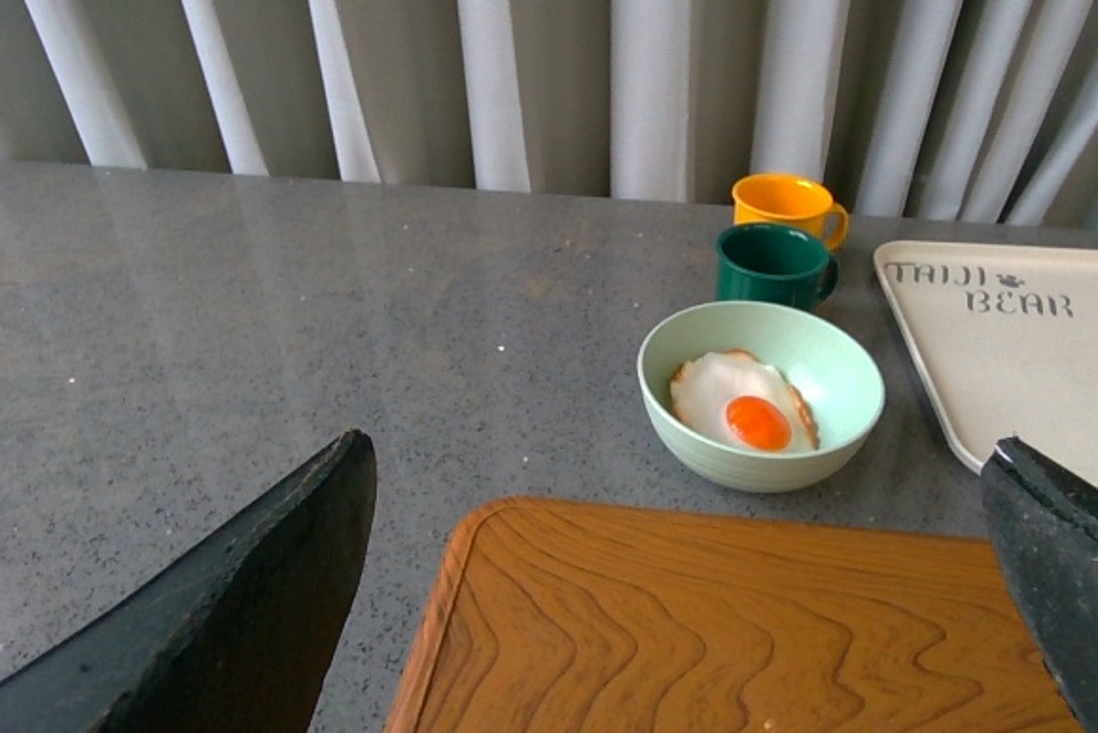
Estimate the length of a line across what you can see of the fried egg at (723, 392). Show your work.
Real size: about 8.4 cm
Opposite edges: (672, 376), (814, 423)
Apparent size = sqrt((814 - 672)^2 + (423 - 376)^2) = 150 px
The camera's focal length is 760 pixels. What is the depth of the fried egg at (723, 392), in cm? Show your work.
Distance from the camera = focal length * real size / apparent size = 760 * 8.4 / 150 = 42.6 cm
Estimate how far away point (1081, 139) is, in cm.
61.7
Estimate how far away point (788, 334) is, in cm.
44.7
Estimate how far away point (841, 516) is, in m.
0.385
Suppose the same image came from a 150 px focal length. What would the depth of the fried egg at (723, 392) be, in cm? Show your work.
Distance from the camera = focal length * real size / apparent size = 150 * 8.4 / 150 = 8.4 cm
